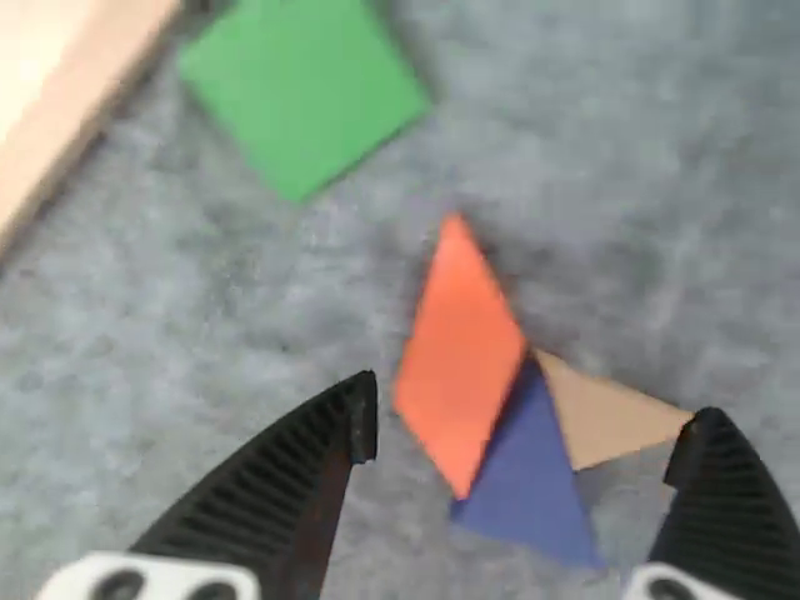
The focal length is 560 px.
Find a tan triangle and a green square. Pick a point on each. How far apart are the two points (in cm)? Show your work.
Tan triangle: pixel (609, 419), depth ≈ 14.7 cm
Green square: pixel (304, 80), depth ≈ 11.1 cm
Gap across the image ≈ 10.4 cm
Depth gap = 14.7 - 11.1 = 3.6 cm
Distance = √(gap across the image² + depth gap²) = √(10.4² + 3.6²) = 11.0 cm
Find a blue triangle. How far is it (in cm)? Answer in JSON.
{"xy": [523, 500], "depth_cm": 15.4}
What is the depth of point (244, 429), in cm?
14.9
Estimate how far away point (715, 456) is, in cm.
9.8
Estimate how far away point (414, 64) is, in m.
0.120
